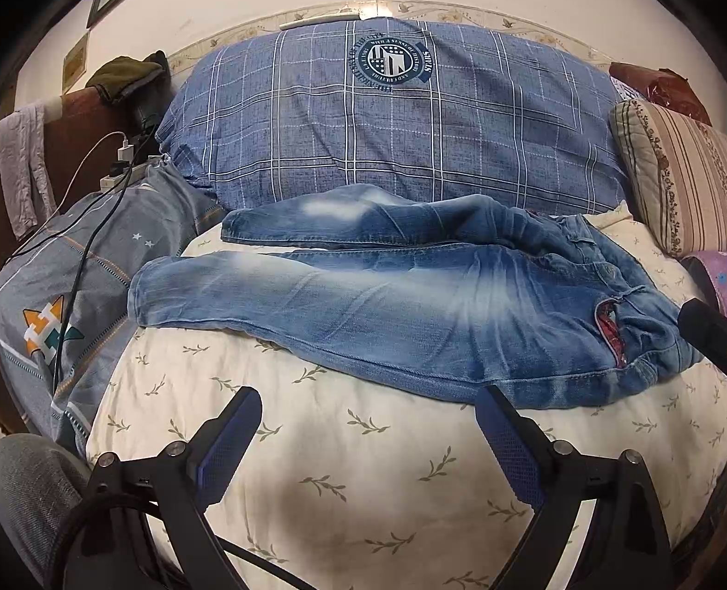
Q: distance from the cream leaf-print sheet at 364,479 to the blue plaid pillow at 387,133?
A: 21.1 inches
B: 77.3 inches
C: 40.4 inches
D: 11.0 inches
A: A
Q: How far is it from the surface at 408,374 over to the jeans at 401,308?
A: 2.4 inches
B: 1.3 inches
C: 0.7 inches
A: A
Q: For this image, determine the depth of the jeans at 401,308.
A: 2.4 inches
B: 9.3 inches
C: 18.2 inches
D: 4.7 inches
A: B
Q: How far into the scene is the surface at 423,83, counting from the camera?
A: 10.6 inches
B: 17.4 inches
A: B
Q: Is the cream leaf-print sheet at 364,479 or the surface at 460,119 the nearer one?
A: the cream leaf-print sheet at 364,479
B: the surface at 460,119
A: A
